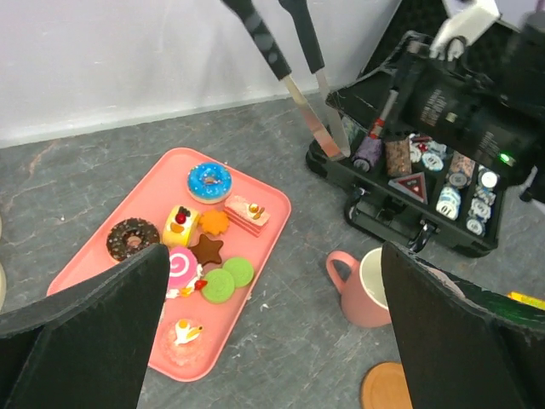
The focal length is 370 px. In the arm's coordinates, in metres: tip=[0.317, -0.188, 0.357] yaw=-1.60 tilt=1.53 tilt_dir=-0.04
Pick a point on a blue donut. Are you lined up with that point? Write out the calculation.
Blue donut: pixel (210, 181)
Going straight down, the gripper lands at: (220, 400)
Gap right in the image ≈ -0.041 m
Gap up in the image ≈ 0.287 m
Image right, in the arm's axes = (cos(yaw), sin(yaw)) = (cos(-1.60), sin(-1.60)) = (-0.029, -1.000)
Image up, in the arm's axes = (-sin(yaw), cos(yaw)) = (1.000, -0.029)
Move = gap right × image right + gap up × image up = -0.041 × (-0.029, -1.000) + 0.287 × (1.000, -0.029) = (0.288, 0.033) m
New position = tip + move = (0.317, -0.188) + (0.288, 0.033) = (0.605, -0.155) m
Length of the move = √(0.288² + 0.033²) = 0.290 m
Lined up (within 0.02 m)? 0.290 ≥ 0.02, so no
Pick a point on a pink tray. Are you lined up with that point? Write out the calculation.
Pink tray: pixel (158, 192)
Going straight down, the gripper lands at: (220, 400)
Gap right in the image ≈ -0.116 m
Gap up in the image ≈ 0.275 m
Image right, in the arm's axes = (cos(yaw), sin(yaw)) = (cos(-1.60), sin(-1.60)) = (-0.029, -1.000)
Image up, in the arm's axes = (-sin(yaw), cos(yaw)) = (1.000, -0.029)
Move = gap right × image right + gap up × image up = -0.116 × (-0.029, -1.000) + 0.275 × (1.000, -0.029) = (0.278, 0.108) m
New position = tip + move = (0.317, -0.188) + (0.278, 0.108) = (0.595, -0.080) m
Length of the move = √(0.278² + 0.108²) = 0.298 m
Lined up (within 0.02 m)? 0.298 ≥ 0.02, so no
